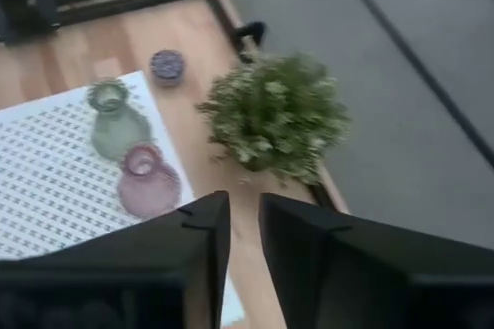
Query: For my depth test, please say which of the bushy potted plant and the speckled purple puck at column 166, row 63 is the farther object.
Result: The speckled purple puck.
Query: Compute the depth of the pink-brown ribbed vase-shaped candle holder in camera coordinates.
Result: About 13.2 in.
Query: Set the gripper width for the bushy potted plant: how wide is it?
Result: About 7.2 in.
